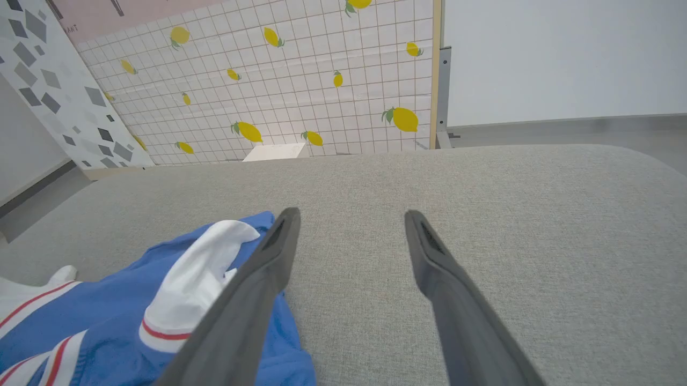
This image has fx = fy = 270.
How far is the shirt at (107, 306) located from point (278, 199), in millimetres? 216 mm
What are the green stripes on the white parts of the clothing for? The stripes are red, not green.
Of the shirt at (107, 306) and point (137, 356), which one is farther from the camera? The shirt at (107, 306)
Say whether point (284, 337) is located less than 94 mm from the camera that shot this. No
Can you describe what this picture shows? Two dark gripper fingers reach over a grey surface where a blue and white garment with red stripes lies crumpled on the left, with lemon-patterned panels behind.
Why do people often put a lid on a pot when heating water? A lid keeps heat in, so the water boils faster.
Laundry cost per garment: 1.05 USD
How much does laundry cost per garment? 1.05 USD
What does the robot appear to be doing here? It seems to be handling a piece of clothing, perhaps to pick it up or fold it.
